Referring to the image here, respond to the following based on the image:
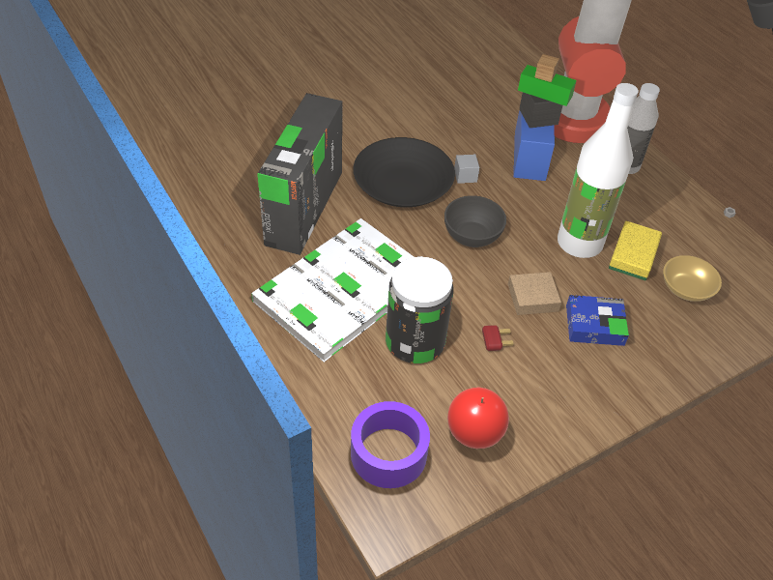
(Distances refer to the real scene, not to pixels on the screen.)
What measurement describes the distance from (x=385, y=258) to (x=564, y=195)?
359 mm

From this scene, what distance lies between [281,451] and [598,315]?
70.0 cm

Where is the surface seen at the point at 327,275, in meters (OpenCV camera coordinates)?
(-0.091, -0.021, 1.315)

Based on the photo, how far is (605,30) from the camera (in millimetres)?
1426

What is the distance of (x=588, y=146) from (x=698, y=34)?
2.086 metres

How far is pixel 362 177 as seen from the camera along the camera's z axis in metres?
1.466

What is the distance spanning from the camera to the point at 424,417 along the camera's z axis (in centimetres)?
118.2

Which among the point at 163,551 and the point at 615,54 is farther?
the point at 163,551

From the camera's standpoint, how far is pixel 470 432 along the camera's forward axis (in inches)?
43.54

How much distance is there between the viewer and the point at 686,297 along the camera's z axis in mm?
1313

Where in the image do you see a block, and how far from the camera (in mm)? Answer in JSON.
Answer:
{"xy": [539, 111], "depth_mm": 1444}

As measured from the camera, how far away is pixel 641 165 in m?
1.533

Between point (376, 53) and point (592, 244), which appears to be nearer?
point (592, 244)

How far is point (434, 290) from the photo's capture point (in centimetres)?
114.6

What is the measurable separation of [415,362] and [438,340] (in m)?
0.050

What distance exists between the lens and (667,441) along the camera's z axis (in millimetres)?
1956

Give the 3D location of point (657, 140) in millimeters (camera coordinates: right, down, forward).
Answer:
(836, -461, 2656)

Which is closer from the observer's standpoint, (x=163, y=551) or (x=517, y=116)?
(x=517, y=116)
